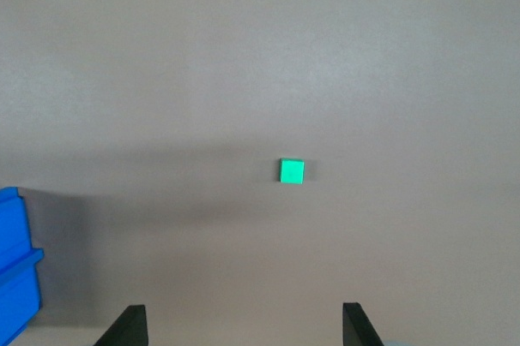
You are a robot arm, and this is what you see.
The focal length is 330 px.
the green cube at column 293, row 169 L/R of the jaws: right
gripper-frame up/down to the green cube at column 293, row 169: up 4.7 centimetres
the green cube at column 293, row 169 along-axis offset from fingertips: 37.8 centimetres
